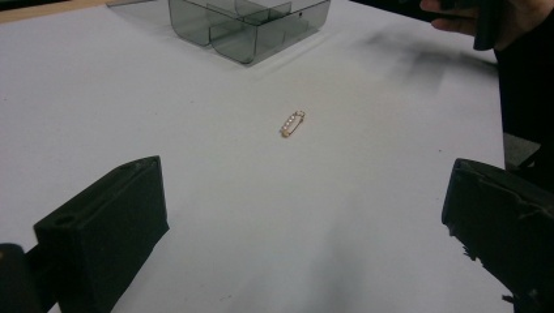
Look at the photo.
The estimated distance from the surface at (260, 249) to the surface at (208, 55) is 24 cm.
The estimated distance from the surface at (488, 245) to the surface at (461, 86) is 34 cm.
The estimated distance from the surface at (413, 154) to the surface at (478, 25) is 23 cm.
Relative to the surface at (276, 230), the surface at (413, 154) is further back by 7 cm.
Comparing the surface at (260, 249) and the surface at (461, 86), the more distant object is the surface at (461, 86).
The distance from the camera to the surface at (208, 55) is 32 cm.
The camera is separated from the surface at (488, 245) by 7 cm.
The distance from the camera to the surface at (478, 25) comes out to 35 cm.
